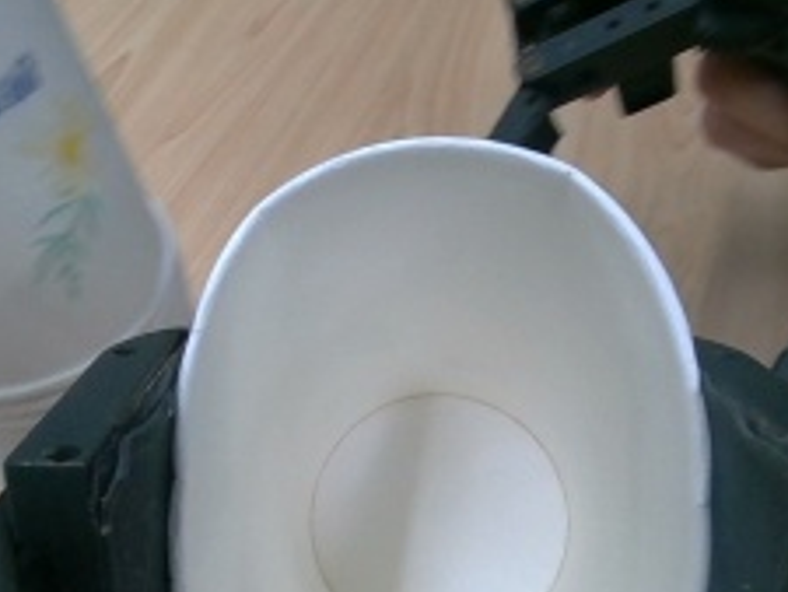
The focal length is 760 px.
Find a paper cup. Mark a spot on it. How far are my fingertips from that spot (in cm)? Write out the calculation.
Where the fingertips would meet: pixel (440, 439), depth: about 11.2 cm
Paper cup: pixel (439, 555), depth: about 11.7 cm
Ahead = object depth - fingertip depth = 11.7 - 11.2 = 0.5 cm
Right of the fingertips: about 0.0 cm
Down from the fingertips: about 1.8 cm
Distance = sqrt(ahead^2 + right^2 + down^2) = sqrt(0.5^2 + 0.0^2 + 1.8^2) = 1.9 cm
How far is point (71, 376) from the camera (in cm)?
16.1
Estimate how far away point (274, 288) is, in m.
0.103
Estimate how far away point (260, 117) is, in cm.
36.1
